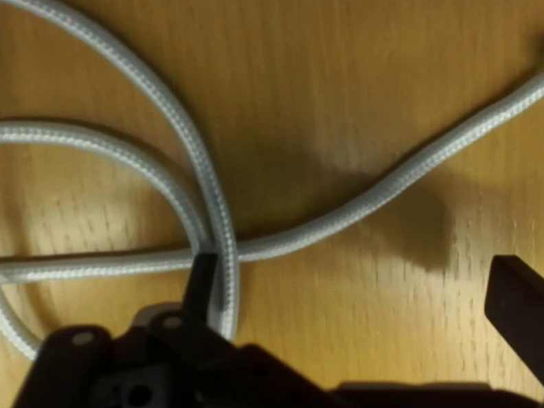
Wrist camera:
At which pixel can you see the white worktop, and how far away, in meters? not found
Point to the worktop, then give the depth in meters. 369,42, 0.160 m
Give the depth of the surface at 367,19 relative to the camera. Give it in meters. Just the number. 0.158
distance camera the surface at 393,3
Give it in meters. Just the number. 0.158
